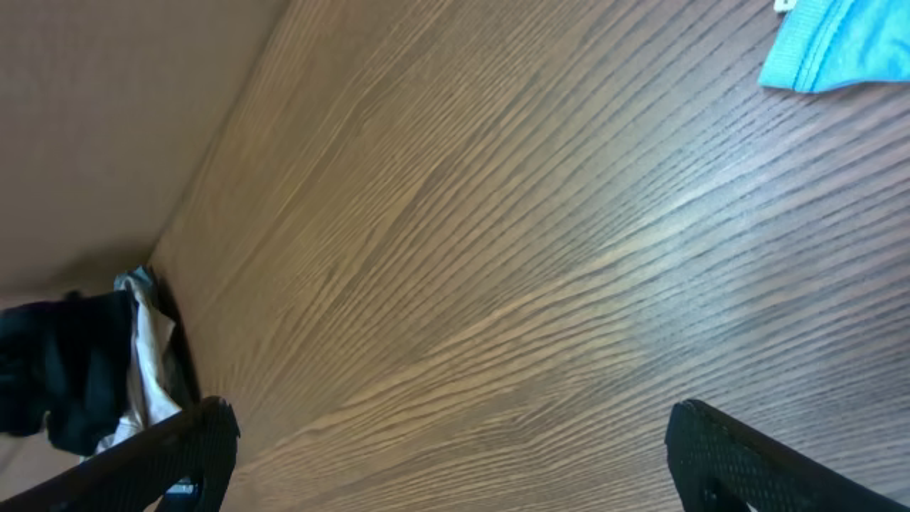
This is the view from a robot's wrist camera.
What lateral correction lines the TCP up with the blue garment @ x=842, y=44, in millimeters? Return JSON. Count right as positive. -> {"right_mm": 157}
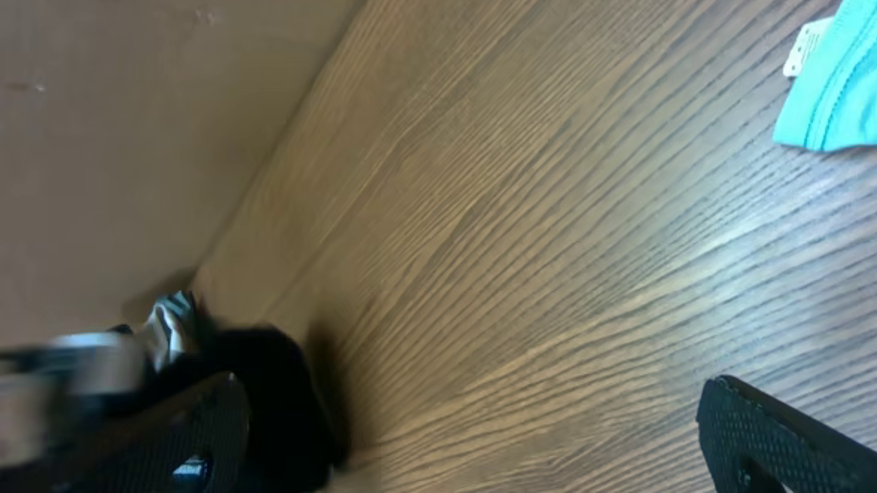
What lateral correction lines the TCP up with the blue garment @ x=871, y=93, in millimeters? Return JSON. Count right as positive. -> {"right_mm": 166}
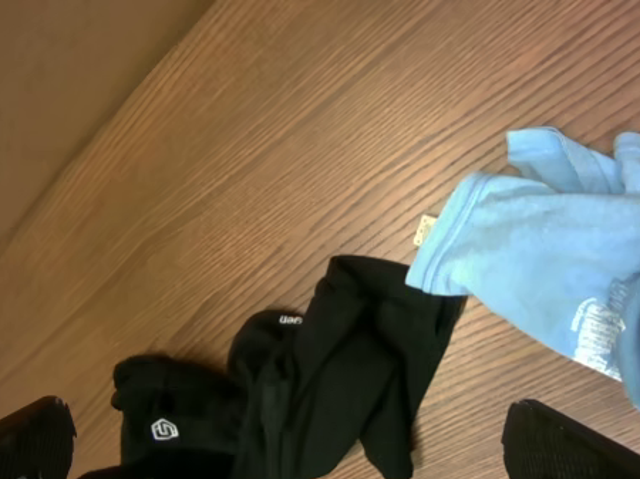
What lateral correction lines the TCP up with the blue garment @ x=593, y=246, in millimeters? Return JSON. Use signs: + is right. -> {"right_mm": 197}
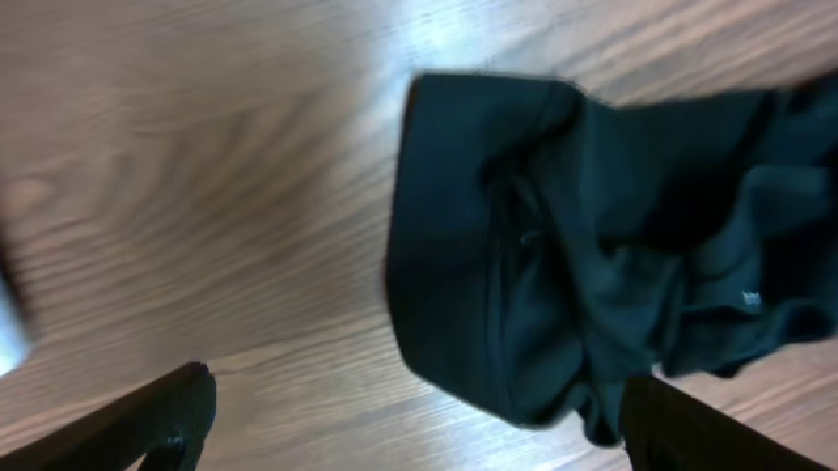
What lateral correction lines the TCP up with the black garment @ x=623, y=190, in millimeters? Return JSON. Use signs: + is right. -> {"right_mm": 105}
